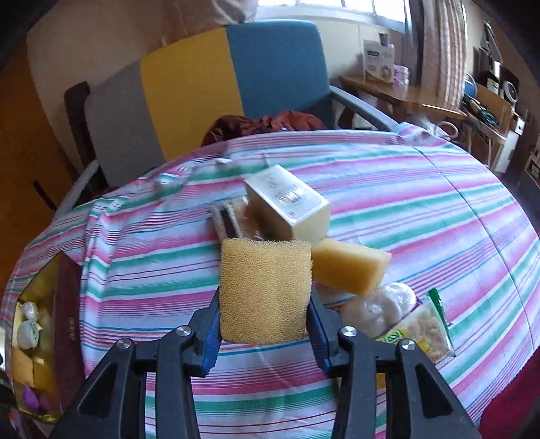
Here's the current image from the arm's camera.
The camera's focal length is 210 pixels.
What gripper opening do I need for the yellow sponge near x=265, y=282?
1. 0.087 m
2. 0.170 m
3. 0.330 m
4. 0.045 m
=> 4
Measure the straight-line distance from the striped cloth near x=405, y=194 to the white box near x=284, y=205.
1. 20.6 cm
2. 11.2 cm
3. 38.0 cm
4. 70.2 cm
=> 1
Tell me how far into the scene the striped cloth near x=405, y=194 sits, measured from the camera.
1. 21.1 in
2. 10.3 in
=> 2
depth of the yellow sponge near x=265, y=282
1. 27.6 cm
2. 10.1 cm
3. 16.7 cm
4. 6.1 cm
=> 2
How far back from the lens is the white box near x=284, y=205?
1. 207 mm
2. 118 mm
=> 1
